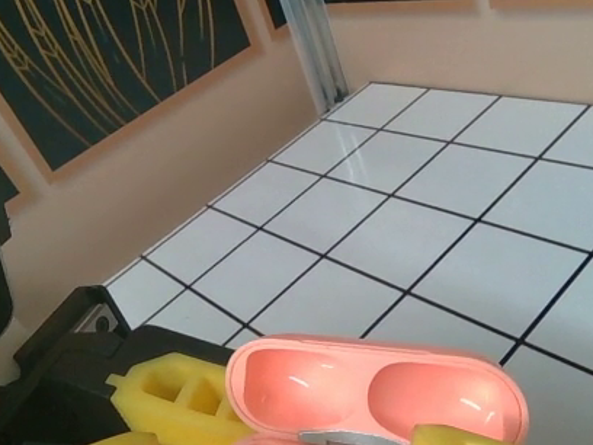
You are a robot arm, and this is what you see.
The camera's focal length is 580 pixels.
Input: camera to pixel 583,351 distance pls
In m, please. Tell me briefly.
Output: Pixel 583,351 is at a depth of 0.377 metres.
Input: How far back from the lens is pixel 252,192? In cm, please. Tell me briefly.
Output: The distance between the lens and pixel 252,192 is 68.1 centimetres.
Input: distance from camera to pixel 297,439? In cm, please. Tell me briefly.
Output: Pixel 297,439 appears at a camera distance of 11.6 centimetres.
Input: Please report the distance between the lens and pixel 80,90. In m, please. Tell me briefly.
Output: The camera is separated from pixel 80,90 by 0.639 metres.
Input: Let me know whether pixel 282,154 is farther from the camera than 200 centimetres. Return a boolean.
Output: false
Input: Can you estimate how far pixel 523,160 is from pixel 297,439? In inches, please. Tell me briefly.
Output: Measured in 3D, the distance from pixel 297,439 to pixel 523,160 is 19.8 inches.
